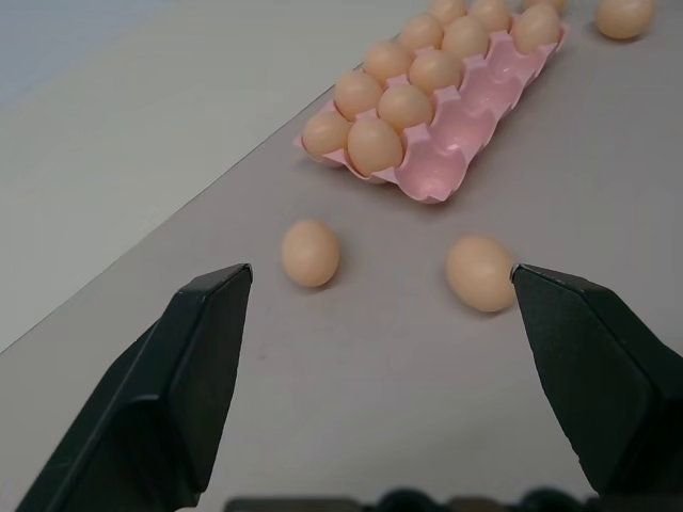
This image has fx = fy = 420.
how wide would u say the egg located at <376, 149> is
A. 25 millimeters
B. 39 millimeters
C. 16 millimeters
B
